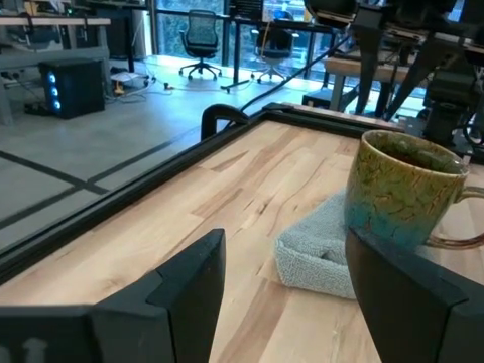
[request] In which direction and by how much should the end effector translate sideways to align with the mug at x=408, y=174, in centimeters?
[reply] 12.2 cm to the right.
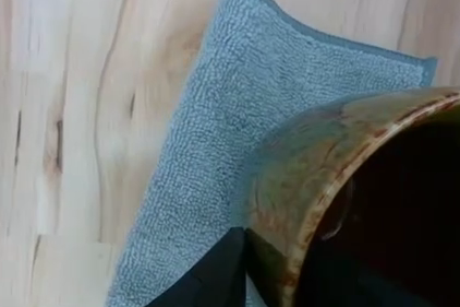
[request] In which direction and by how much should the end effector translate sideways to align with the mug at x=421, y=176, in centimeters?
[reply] 7.2 cm to the right.
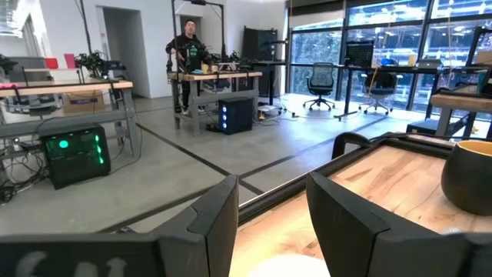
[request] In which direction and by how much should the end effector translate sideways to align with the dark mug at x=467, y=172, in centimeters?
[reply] 34.1 cm to the right.
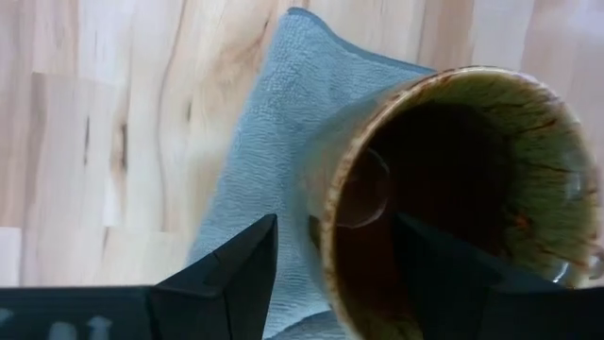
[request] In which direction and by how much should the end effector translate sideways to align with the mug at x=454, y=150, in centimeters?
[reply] 6.2 cm to the right.
